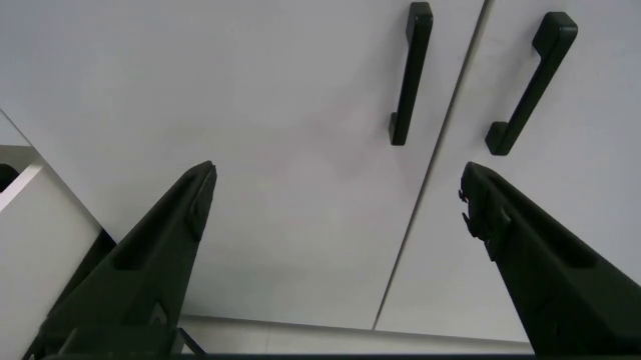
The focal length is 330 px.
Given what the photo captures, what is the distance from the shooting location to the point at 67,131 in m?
0.32

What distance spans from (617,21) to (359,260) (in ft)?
1.23

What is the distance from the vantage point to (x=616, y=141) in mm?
310

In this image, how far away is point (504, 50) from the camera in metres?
0.25

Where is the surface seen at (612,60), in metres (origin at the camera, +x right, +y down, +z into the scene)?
(0.229, -0.093, 0.252)

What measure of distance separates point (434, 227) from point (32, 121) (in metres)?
0.45

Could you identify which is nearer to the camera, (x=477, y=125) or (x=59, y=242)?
(x=477, y=125)

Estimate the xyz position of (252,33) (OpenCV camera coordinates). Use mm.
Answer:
(-48, -108, 240)

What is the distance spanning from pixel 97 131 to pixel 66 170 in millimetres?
87

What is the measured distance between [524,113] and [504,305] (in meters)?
0.44

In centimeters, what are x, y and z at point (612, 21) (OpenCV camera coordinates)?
(21.0, -11.3, 23.1)

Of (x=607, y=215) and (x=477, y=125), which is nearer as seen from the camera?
(x=477, y=125)

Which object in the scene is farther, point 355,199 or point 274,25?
point 355,199

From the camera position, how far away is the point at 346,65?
0.847 feet

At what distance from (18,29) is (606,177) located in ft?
1.80

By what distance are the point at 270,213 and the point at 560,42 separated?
1.050 ft

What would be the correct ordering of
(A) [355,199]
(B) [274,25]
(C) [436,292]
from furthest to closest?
(C) [436,292] → (A) [355,199] → (B) [274,25]

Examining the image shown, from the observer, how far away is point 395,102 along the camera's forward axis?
11.17 inches

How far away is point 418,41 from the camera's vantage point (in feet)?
0.71

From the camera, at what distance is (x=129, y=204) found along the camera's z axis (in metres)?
0.40

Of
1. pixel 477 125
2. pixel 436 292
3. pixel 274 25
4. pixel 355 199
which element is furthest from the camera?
pixel 436 292

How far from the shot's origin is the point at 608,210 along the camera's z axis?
0.38 meters

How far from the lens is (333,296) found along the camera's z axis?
0.57 m
